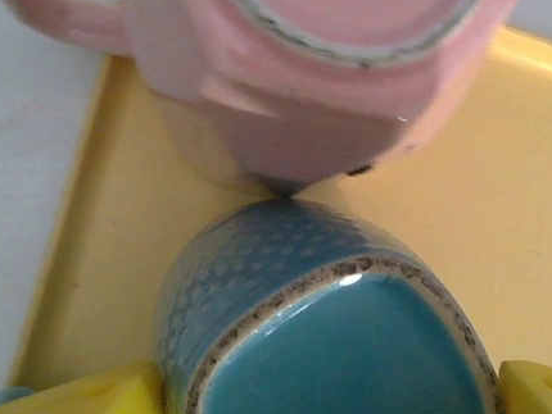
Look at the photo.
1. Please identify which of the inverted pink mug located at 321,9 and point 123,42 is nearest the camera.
The inverted pink mug located at 321,9.
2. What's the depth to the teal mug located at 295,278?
About 3 inches.
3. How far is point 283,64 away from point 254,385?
About 2 inches.
